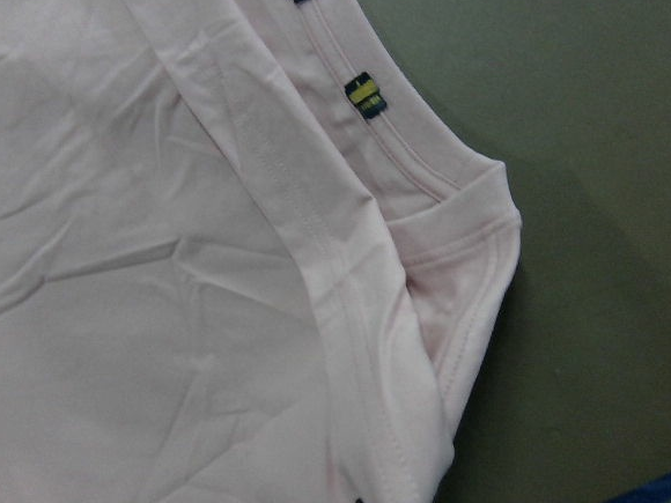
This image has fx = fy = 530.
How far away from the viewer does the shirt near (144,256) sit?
Roughly 10 in.
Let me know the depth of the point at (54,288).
Somewhere near 10 in.
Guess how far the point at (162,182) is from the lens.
Somewhere near 9 in.
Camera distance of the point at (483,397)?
Close to 9 in.
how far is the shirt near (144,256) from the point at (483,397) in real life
About 6 in apart.
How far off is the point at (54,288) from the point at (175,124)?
About 4 in, straight-line.
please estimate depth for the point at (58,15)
I'd estimate 10 in.
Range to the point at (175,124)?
9 in.
